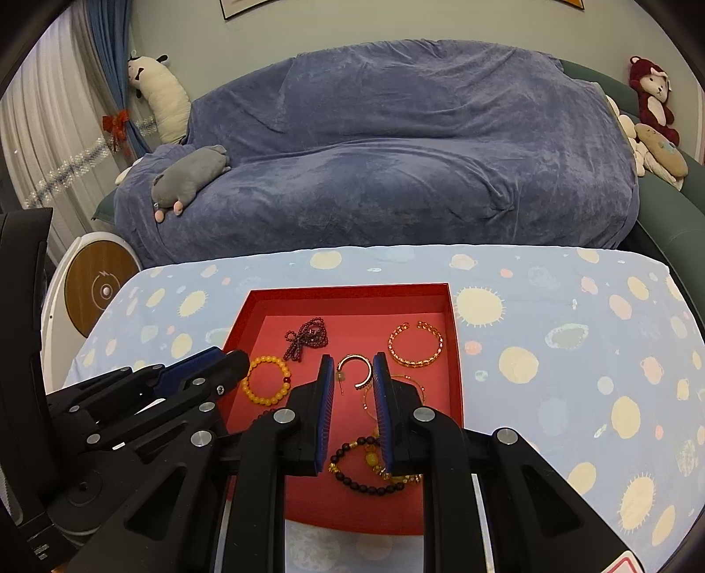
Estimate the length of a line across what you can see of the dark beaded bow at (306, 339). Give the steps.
Physical size ≈ 5.3 cm
Edges: (286, 350), (325, 330)
Size in the image = √((325 - 286)² + (350 - 330)²) = 44 px
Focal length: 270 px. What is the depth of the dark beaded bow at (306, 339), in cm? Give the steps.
Depth = focal length · physical size / size in the image = 270 · 5.3 / 44 = 32.5 cm
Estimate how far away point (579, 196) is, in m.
0.616
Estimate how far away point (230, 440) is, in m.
0.070
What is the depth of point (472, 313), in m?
0.305
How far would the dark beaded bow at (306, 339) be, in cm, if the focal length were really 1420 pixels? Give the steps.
Depth = focal length · physical size / size in the image = 1420 · 5.3 / 44 = 171.0 cm
